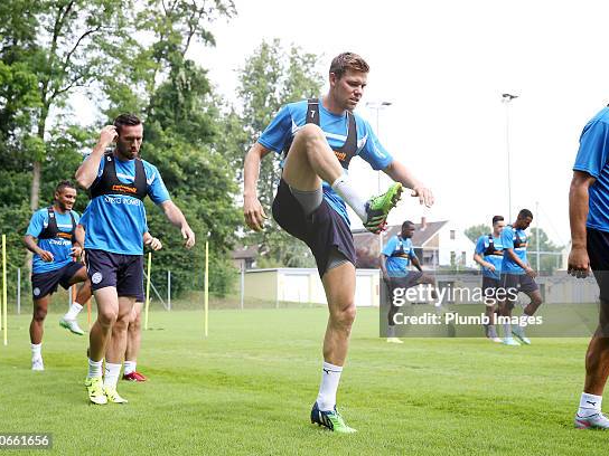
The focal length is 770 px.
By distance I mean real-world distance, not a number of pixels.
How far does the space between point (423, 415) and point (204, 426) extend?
65.3 inches

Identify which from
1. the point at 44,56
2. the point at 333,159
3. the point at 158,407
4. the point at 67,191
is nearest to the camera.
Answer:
the point at 333,159

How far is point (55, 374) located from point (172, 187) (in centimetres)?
3274

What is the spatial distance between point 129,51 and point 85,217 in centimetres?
3186

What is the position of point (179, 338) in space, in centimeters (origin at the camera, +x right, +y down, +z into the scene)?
(-250, 221, 1536)

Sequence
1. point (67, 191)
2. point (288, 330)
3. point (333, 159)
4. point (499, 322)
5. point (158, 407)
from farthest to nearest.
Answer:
point (288, 330) → point (499, 322) → point (67, 191) → point (158, 407) → point (333, 159)

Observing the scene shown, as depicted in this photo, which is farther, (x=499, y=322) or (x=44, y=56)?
(x=44, y=56)

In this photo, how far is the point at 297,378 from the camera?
26.9 feet

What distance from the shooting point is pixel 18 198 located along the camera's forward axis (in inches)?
1428

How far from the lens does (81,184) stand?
20.6 feet

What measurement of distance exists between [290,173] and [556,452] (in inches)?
90.0

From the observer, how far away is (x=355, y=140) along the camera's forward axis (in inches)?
210

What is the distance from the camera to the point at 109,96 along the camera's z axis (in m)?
36.2

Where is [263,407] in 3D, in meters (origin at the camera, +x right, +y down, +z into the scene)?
(-0.32, 1.41, 5.99)

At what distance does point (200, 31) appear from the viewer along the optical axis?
1693 inches

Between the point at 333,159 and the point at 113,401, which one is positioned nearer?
the point at 333,159

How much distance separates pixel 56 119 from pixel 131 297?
1214 inches

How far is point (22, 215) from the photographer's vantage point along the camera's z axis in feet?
113

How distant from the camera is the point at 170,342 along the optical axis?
46.1 feet

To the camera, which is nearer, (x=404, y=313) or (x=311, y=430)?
(x=311, y=430)

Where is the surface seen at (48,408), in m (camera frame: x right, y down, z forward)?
(-2.01, 1.42, 6.04)

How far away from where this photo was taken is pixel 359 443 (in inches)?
181

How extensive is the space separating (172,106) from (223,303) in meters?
10.9
